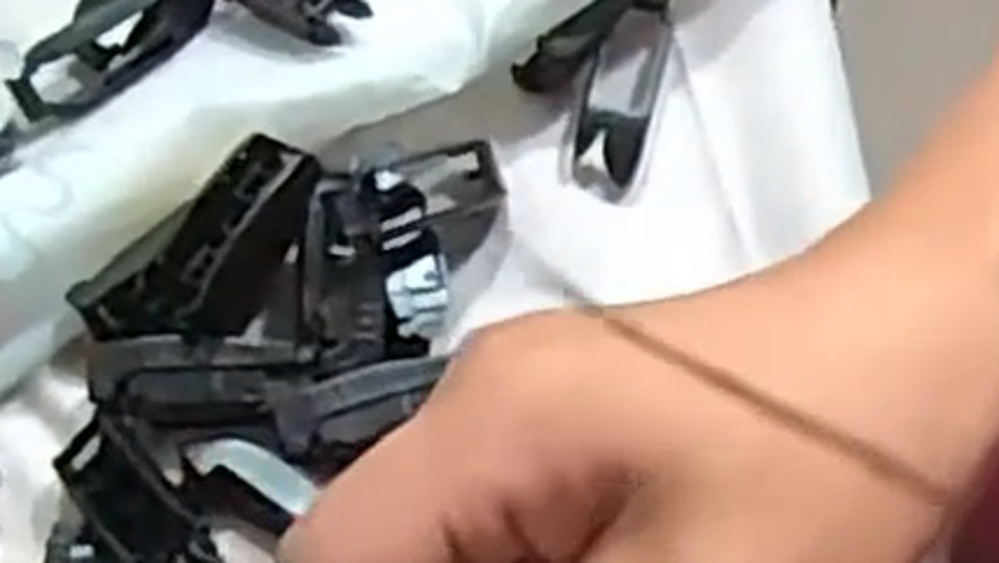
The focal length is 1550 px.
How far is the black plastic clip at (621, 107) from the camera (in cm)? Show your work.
Endpoints: (660, 0), (605, 196)
Real size ≈ 5.2 cm
Size in pixels = √((660 - 605)² + (196 - 0)²) = 204 px
Distance from the camera = focal length · real size / size in pixels = 1550 · 5.2 / 204 = 39.5 cm
